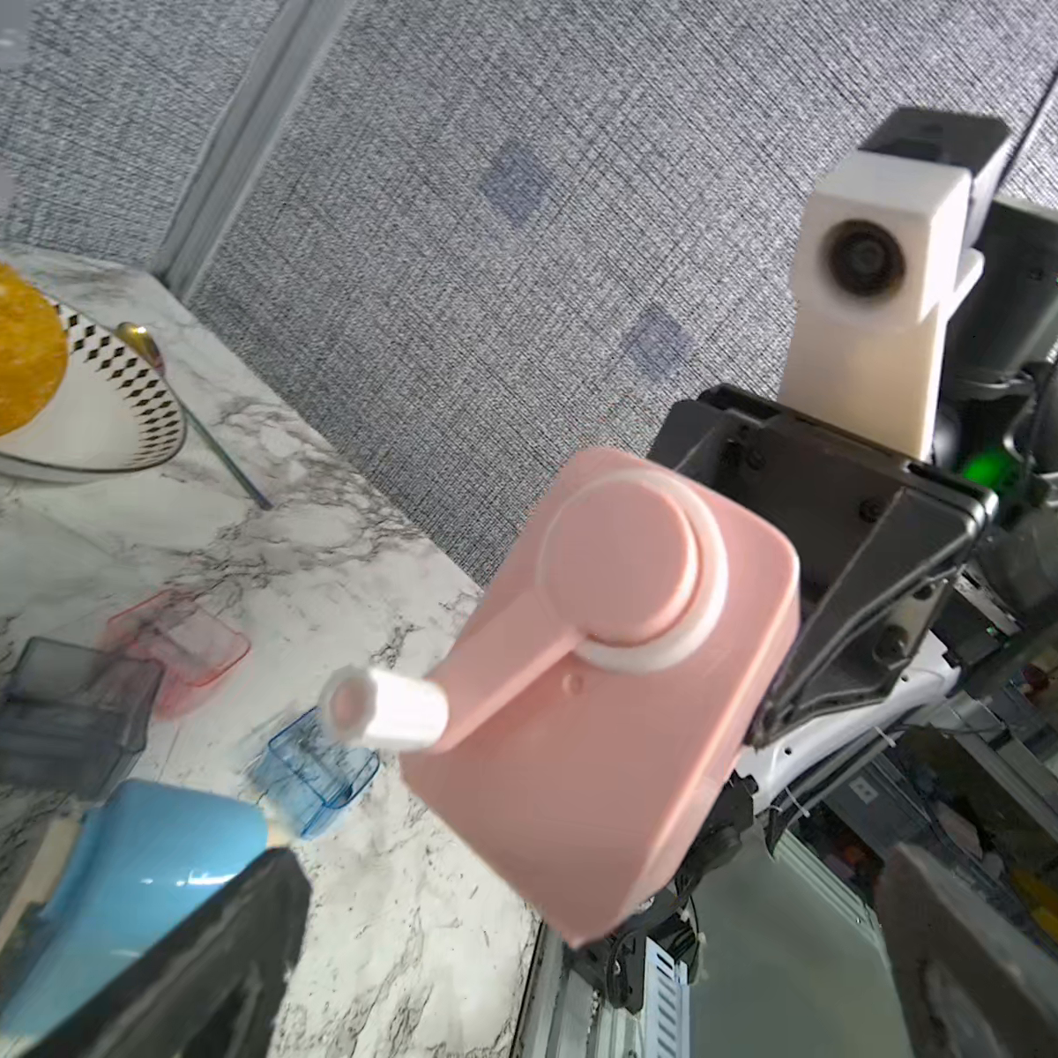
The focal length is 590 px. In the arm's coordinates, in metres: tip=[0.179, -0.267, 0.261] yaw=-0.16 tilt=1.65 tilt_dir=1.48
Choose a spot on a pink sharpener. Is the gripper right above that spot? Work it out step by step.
Pink sharpener: at (619, 679)
Where the gripper would land: (581, 874)
Error right in the picture ≈ -0.011 m, after correcting for the viewing angle (in raw pixels, the point is right of the landing spot)
Error up in the picture ≈ 0.016 m
Picture right, in the arm's axes = (cos(yaw), sin(yaw)) = (cos(-0.16), sin(-0.16)) = (0.987, -0.159)
Picture up, in the arm's axes = (-sin(yaw), cos(yaw)) = (0.159, 0.987)
Move = error right × picture right + error up × picture up = -0.011 × (0.987, -0.159) + 0.016 × (0.159, 0.987) = (-0.008, 0.018) m
Goal = tip + move = (0.179, -0.267) + (-0.008, 0.018) = (0.171, -0.249) m
Length of the move = √((-0.008)² + 0.018²) = 0.01970 m
Lined up (within 0.02 m)? 0.01970 < 0.02, so yes
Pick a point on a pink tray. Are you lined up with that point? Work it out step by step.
Pink tray: at (182, 641)
Where the gripper would land: (581, 874)
Error right in the picture ≈ -0.119 m
Error up in the picture ≈ 0.252 m
Picture right, in the arm's axes = (cos(yaw), sin(yaw)) = (cos(-0.16), sin(-0.16)) = (0.987, -0.159)
Picture up, in the arm's axes = (-sin(yaw), cos(yaw)) = (0.159, 0.987)
Move = error right × picture right + error up × picture up = -0.119 × (0.987, -0.159) + 0.252 × (0.159, 0.987) = (-0.077, 0.268) m
Goal = tip + move = (0.179, -0.267) + (-0.077, 0.268) = (0.102, 0.001) m
Length of the move = √((-0.077)² + 0.268²) = 0.279 m
Lined up (within 0.02 m)? 0.279 ≥ 0.02, so no
